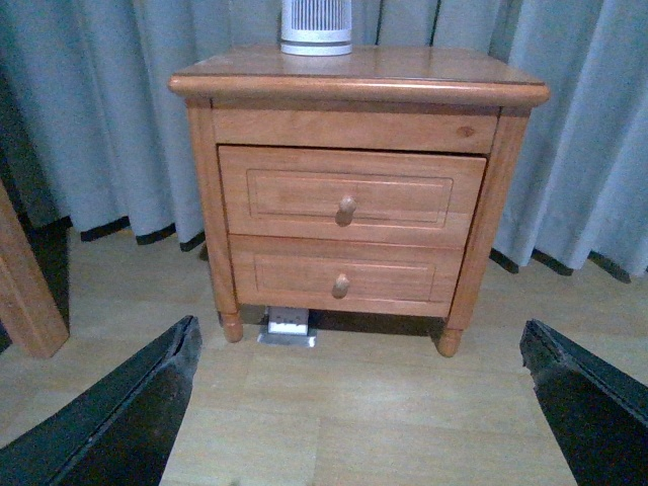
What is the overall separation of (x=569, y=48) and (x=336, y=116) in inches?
19.99

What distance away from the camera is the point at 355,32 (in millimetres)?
741

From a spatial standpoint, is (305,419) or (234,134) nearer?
(234,134)

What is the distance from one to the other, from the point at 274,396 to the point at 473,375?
354mm

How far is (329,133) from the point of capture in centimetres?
50.9

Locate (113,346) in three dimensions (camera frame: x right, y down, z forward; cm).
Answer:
(-39.6, 18.5, 75.8)

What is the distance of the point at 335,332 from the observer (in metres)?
0.817

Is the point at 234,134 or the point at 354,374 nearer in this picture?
the point at 234,134

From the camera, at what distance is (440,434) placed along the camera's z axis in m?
0.626

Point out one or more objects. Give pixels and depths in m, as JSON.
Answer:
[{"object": "wooden post", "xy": [26, 295], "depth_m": 0.646}, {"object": "white socket block", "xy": [289, 323], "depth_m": 0.789}, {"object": "round knob", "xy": [346, 210], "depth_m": 0.564}, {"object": "nightstand", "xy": [358, 85], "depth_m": 0.462}]

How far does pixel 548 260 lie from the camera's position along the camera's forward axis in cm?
104.7

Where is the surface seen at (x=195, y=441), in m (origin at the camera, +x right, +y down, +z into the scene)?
(-0.194, 0.293, 0.609)

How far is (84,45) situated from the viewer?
79.3 cm

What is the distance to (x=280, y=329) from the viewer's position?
0.785 metres

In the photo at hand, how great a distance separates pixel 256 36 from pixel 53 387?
71.2 centimetres

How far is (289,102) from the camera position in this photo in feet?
1.604

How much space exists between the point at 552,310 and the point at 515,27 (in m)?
0.572
